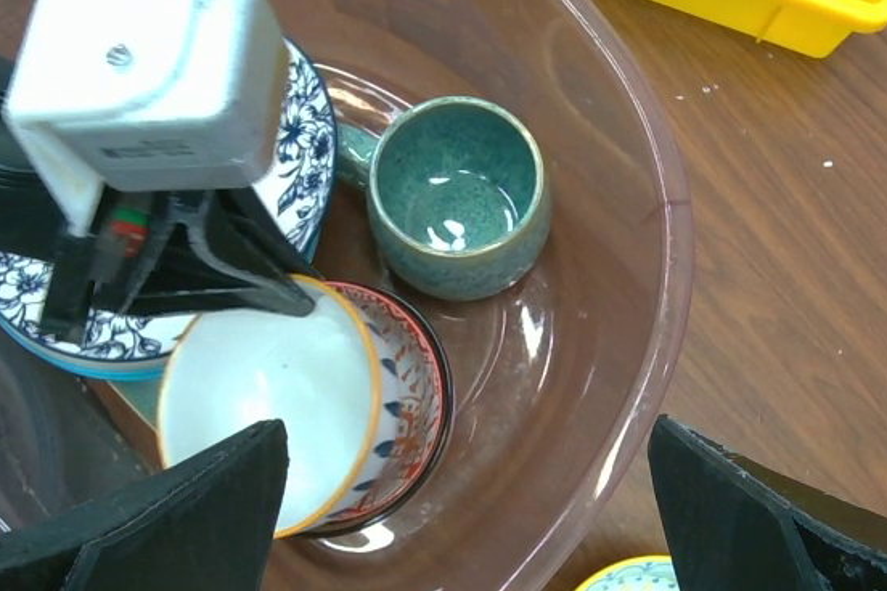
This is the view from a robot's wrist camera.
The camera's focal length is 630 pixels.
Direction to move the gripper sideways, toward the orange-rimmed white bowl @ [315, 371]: left.
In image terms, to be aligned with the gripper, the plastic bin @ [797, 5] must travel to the left.
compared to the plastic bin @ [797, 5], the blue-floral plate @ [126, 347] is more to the left in this shot.
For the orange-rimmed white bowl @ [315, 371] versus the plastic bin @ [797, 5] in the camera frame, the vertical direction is down.
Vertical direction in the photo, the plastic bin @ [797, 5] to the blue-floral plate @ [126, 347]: down.
